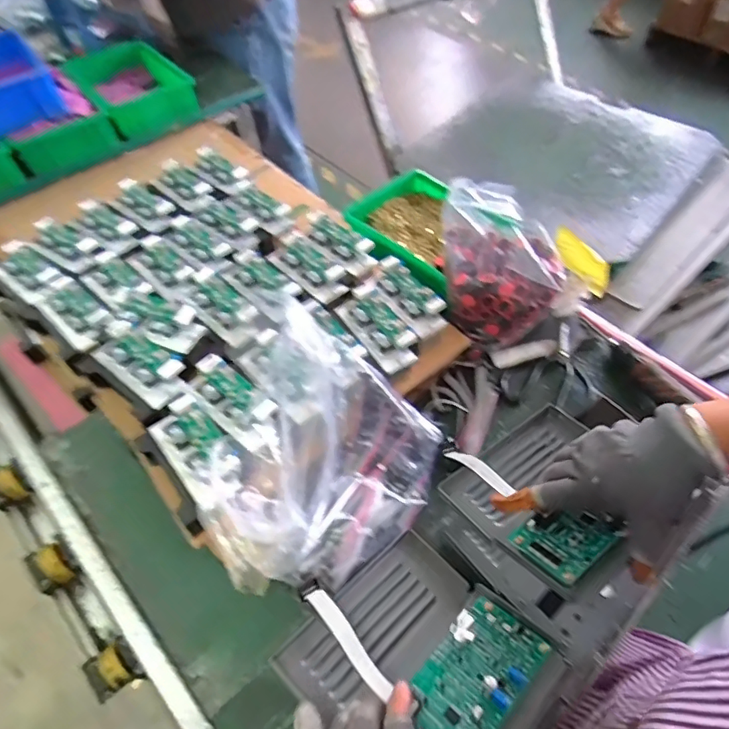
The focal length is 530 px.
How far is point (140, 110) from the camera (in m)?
1.084
